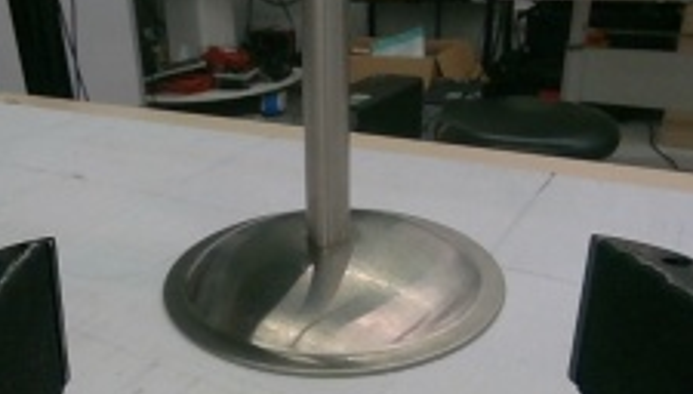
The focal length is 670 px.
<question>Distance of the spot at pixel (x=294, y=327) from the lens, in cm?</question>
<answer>25.2 centimeters</answer>
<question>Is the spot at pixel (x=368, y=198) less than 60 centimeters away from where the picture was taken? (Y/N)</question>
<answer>Y</answer>
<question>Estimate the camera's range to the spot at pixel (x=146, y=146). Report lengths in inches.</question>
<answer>19.7 inches</answer>
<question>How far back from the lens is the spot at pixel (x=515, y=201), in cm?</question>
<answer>37.8 centimeters</answer>
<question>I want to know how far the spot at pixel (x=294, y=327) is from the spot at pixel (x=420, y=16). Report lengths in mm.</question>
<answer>3285 millimeters</answer>
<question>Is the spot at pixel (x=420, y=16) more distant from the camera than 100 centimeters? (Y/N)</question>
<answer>Y</answer>
